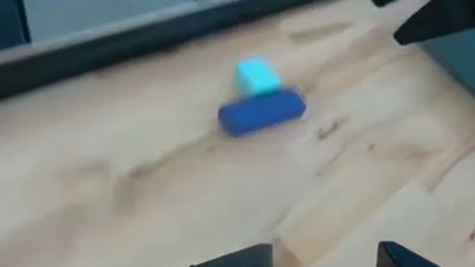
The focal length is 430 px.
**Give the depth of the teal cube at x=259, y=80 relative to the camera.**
Approximately 0.368 meters

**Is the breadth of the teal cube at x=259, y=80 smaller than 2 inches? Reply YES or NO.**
YES

